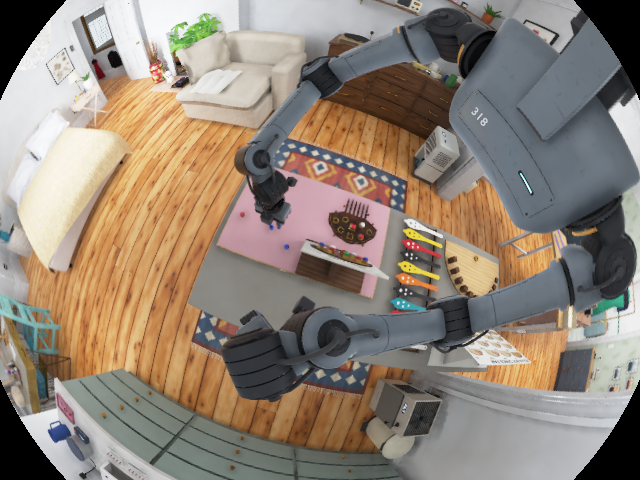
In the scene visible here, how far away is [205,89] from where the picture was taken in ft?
4.637

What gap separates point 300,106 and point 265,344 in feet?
1.518

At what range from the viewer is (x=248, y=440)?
0.898 m

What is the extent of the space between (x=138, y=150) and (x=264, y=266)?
95.18 inches

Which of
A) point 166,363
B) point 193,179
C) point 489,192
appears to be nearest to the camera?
point 166,363

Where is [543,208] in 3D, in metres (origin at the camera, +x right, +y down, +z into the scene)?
(0.342, -0.048, 0.188)

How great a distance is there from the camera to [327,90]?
0.426 m

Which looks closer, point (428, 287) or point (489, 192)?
point (428, 287)

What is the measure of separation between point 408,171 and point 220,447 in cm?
283.5

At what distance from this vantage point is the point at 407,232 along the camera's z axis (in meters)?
0.803

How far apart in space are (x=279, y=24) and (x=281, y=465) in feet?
13.646

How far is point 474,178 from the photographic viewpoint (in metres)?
1.568

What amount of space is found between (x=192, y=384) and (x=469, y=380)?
1.894 metres

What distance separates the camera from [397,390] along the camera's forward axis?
1.035 meters

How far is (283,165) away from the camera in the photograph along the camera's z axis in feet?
5.914

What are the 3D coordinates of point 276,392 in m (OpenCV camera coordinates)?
(-0.041, 0.145, 0.160)

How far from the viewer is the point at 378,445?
90.9cm

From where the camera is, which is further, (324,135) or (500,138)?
(324,135)

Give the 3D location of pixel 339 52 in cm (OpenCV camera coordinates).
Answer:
(20.0, -192.7, 155.0)

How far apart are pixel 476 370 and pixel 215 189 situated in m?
2.176

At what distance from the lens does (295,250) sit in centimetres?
71.2

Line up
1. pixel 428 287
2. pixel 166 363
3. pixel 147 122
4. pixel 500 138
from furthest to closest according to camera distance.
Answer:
pixel 147 122 → pixel 166 363 → pixel 428 287 → pixel 500 138

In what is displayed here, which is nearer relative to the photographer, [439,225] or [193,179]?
[193,179]
